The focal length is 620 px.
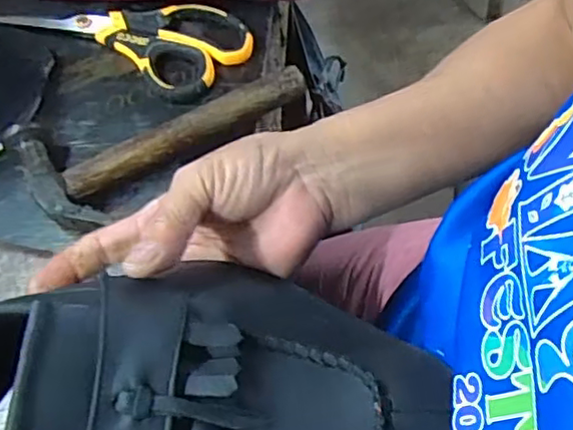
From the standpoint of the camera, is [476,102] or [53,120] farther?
[53,120]

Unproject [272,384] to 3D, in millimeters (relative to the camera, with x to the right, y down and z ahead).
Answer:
(-5, 76, 278)

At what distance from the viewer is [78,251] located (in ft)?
1.16

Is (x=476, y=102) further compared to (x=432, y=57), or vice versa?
(x=432, y=57)

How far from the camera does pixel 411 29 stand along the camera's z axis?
142.9 centimetres

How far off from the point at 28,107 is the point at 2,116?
1.7cm

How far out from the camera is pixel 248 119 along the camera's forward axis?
17.24 inches

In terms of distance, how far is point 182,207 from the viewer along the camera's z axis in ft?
0.99

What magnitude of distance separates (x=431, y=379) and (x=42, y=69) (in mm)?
356

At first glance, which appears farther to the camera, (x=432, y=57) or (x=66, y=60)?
(x=432, y=57)

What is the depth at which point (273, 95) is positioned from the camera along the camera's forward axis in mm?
436

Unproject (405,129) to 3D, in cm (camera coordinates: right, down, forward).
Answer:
(6.6, -4.6, 33.9)

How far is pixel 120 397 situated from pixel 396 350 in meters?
0.13

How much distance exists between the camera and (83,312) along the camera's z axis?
0.27 m

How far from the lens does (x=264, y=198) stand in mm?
319

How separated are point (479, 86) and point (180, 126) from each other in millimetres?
194

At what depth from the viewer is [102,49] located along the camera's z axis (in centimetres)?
49.9

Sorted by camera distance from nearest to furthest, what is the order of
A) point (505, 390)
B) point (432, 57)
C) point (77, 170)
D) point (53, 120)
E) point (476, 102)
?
point (505, 390), point (476, 102), point (77, 170), point (53, 120), point (432, 57)

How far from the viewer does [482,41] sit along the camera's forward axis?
363 millimetres

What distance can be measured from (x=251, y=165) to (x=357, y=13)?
128.9 cm

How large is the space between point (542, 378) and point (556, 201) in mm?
64

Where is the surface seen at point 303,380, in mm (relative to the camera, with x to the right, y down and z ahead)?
(9, 75, 280)

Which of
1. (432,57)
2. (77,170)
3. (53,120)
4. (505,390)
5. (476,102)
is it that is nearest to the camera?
(505,390)
